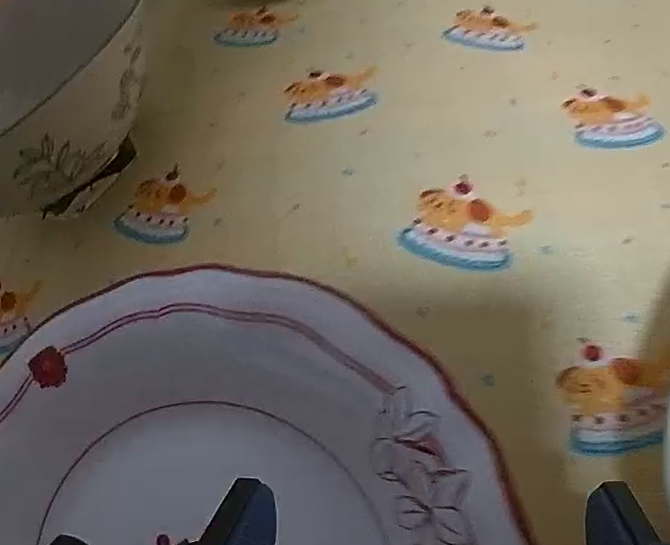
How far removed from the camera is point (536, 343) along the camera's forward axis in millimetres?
165

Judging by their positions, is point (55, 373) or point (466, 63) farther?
point (466, 63)

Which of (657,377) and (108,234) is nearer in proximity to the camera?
(657,377)

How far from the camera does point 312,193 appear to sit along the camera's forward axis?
21.1 cm

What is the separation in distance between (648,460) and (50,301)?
0.216 metres

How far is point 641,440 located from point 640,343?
3.1 centimetres

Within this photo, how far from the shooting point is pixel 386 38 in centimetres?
25.5

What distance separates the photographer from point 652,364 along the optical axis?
154 millimetres

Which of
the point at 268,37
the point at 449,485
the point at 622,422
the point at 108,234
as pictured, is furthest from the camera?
the point at 268,37

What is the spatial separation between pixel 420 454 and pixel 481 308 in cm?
6.1

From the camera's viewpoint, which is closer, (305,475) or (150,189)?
(305,475)

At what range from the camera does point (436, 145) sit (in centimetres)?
21.3

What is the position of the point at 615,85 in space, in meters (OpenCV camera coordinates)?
(0.113, -0.082, 0.218)

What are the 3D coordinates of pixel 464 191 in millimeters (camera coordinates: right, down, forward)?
(44, -28, 200)

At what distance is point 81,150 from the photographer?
0.628ft

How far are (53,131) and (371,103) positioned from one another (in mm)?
123

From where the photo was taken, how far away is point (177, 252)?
210 millimetres

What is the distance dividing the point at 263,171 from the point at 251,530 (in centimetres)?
14.8

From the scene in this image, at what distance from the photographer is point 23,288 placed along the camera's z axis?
0.219 m

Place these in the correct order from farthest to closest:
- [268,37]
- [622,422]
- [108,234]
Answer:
[268,37] > [108,234] > [622,422]

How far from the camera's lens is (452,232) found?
0.629 ft

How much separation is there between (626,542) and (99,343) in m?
0.144

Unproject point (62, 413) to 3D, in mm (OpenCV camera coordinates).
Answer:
(-84, 39, 161)
